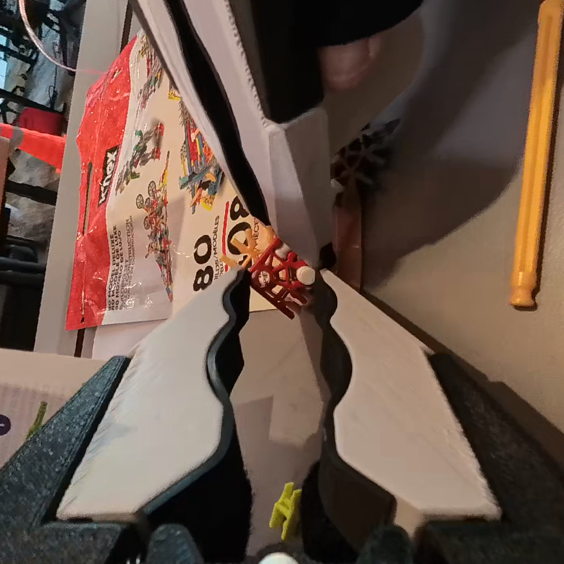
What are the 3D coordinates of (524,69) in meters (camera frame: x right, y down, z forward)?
(0.069, -0.060, 0.123)

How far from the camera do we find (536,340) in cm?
10.7

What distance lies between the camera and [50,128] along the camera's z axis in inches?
147.05

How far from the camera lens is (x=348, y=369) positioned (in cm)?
9.1

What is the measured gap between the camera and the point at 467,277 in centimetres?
12.4

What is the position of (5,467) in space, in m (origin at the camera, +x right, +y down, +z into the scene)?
(-0.046, 0.032, 0.067)

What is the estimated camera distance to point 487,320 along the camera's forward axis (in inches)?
4.60

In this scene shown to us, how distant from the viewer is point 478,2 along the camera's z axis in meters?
0.138

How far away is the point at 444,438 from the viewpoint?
72mm

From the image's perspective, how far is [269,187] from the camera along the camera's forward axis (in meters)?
0.119

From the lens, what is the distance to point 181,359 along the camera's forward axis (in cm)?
9.1
